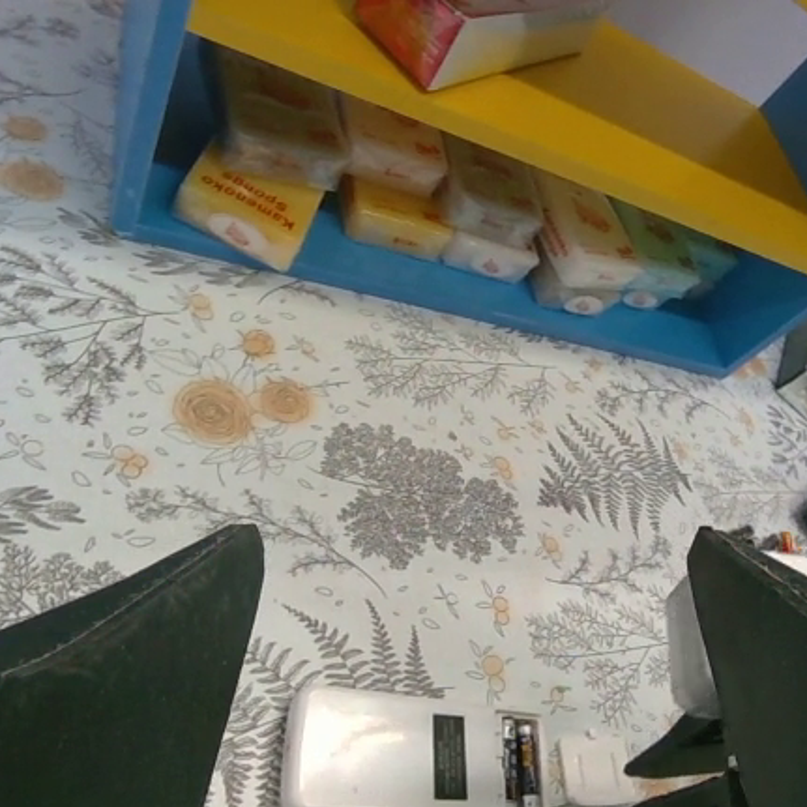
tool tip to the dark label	22.1 cm
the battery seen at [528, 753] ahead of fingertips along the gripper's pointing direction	3.7 cm
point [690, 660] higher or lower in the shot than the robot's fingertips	lower
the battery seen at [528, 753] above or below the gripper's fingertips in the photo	below
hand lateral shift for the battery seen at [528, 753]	2.4 cm right
